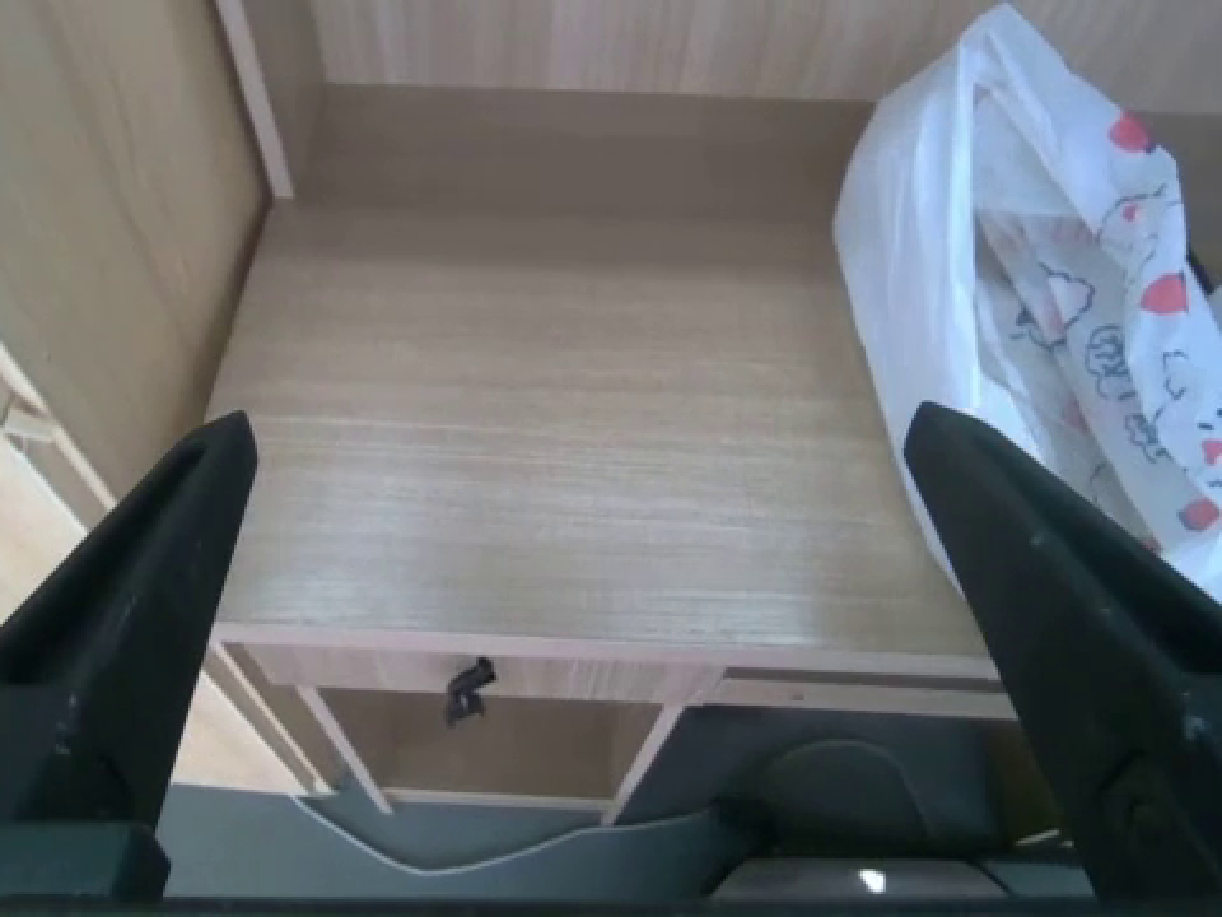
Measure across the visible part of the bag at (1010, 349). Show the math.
Physical size ≈ 17.1 cm
Opposite edges: (879, 397), (1195, 283)
Apparent size = sqrt((1195 - 879)^2 + (397 - 283)^2) = 336 px
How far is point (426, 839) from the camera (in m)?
1.04
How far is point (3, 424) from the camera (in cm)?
37.4
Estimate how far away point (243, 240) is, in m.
0.58
